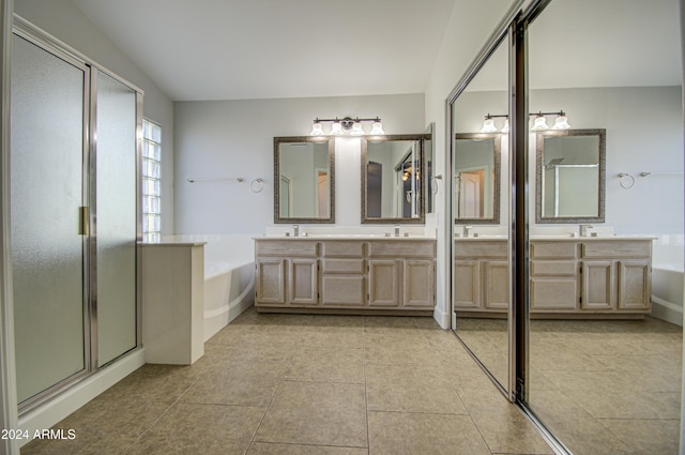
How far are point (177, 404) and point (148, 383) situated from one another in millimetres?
348

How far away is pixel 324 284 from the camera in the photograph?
2924 mm

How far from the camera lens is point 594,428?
3.66 feet

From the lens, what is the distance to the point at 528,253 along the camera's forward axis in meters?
1.43

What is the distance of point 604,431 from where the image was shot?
3.52 ft

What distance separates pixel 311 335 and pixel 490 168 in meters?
1.95

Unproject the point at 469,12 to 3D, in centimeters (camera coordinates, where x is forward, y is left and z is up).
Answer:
(194, -88, 149)

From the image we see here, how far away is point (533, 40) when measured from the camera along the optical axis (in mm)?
1363

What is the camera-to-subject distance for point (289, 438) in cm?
124

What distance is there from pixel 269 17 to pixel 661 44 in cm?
246

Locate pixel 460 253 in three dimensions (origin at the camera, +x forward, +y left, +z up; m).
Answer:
(2.41, -1.02, -0.22)

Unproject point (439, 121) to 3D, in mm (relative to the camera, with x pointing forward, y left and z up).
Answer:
(2721, -943, 1032)

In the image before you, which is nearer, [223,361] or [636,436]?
[636,436]

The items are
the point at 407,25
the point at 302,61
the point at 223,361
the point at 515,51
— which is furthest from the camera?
the point at 302,61

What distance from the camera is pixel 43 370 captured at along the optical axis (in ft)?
4.31

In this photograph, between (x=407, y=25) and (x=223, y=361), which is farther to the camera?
(x=407, y=25)

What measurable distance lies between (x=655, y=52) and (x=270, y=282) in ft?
9.66

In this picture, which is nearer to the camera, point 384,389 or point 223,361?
point 384,389

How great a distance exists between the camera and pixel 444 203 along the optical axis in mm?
2535

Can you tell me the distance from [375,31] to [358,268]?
2191 millimetres

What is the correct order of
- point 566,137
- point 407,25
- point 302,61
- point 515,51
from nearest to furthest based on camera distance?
point 566,137 < point 515,51 < point 407,25 < point 302,61

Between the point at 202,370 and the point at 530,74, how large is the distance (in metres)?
2.55

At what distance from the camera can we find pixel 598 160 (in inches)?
42.7
